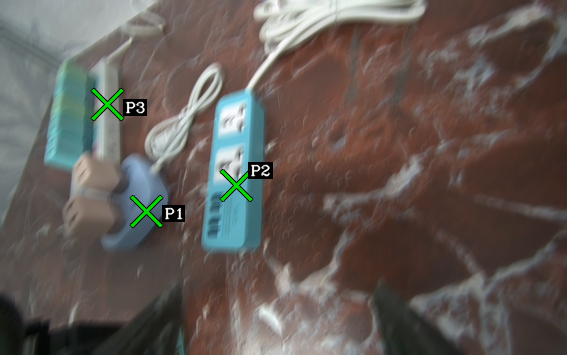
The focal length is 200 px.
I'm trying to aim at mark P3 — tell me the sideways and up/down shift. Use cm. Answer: You point straight at mark P3 after moving 30.5 centimetres to the left and 3.6 centimetres up.
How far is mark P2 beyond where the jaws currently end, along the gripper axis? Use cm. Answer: In the pointing direction, the distance still to close between the jaws and mark P2 is 11.1 centimetres.
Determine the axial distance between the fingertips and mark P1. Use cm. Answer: The along-axis distance from the fingertips to mark P1 works out to 14.3 centimetres.
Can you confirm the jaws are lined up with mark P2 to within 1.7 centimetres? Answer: no
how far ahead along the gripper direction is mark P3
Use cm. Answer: Looking down the gripper's axis, the fingertips are behind mark P3 by 32.8 centimetres.
